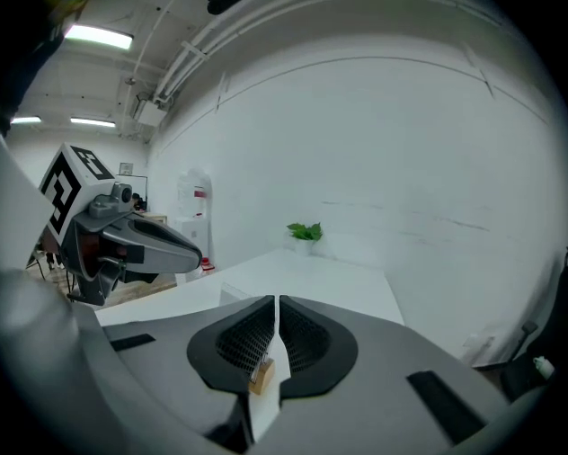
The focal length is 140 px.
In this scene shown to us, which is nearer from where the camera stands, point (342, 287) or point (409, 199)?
point (342, 287)

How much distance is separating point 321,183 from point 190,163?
5.365ft

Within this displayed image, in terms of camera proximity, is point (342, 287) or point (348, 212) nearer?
point (342, 287)

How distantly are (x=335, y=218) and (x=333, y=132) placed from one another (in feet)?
1.611

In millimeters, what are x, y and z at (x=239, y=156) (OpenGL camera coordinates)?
(-356, 566, -991)

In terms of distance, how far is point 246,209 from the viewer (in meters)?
0.989

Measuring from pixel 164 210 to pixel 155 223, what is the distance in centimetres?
265.4

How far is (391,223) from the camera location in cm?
56.5

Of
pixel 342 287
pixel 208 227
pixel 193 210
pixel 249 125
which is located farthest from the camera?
pixel 208 227

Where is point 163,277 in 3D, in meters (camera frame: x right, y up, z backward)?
(-1.582, -0.659, -1.380)

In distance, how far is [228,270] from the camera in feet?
1.622

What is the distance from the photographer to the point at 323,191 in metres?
0.716

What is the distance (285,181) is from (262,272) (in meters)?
0.564

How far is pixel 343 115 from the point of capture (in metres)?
0.609

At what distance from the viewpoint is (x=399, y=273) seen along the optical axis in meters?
0.552

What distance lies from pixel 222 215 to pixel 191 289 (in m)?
0.885

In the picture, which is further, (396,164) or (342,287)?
(396,164)

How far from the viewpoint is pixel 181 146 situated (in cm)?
154.1

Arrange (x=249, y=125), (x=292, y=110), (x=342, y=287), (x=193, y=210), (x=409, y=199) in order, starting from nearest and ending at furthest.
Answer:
1. (x=342, y=287)
2. (x=409, y=199)
3. (x=292, y=110)
4. (x=249, y=125)
5. (x=193, y=210)

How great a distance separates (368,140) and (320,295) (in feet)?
2.503

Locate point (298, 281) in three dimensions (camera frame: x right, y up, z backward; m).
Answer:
(0.056, -0.201, -0.491)

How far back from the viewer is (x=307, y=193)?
2.497ft

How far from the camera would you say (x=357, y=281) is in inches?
19.65
